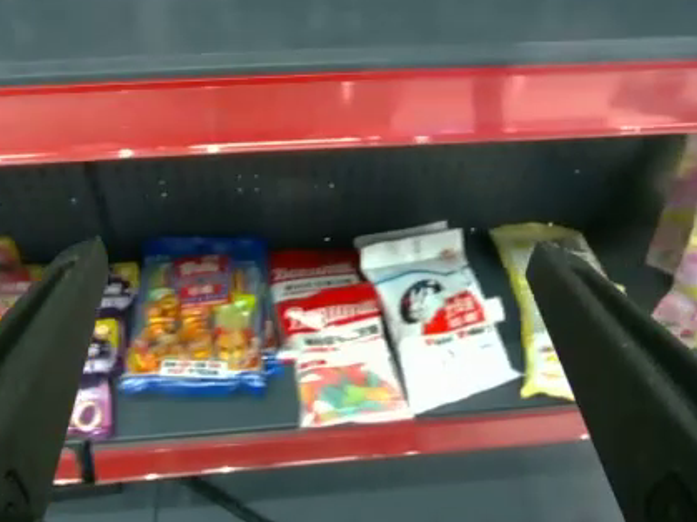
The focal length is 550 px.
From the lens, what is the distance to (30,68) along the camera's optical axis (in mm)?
275

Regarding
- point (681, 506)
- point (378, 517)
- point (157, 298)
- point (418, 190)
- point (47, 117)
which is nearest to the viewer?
point (681, 506)

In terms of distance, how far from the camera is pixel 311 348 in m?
0.625

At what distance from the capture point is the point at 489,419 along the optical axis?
63.2 cm

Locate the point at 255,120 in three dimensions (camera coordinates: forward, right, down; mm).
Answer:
(296, -51, -76)

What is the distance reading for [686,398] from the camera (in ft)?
0.309

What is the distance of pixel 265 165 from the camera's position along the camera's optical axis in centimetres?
68.5

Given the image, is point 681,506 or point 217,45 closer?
point 681,506

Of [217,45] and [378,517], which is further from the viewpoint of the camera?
[378,517]

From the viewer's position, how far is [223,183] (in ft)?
2.260

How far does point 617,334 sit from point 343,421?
520mm

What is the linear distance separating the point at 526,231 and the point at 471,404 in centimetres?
30.7

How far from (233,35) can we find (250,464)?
1.478ft

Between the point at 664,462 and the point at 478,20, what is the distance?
31.8cm

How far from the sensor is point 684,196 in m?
0.770

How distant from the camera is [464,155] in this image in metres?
0.732

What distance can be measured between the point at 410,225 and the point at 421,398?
27.4 centimetres

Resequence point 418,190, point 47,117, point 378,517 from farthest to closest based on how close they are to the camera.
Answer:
point 378,517 → point 418,190 → point 47,117

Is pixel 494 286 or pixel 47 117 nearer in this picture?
pixel 47 117

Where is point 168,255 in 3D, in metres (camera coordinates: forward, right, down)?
(0.699, -0.238, -0.007)

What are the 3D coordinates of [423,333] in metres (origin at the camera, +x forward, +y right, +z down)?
(0.651, 0.086, 0.086)

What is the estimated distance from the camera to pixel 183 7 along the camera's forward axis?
35.2cm

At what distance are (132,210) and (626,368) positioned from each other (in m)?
0.681
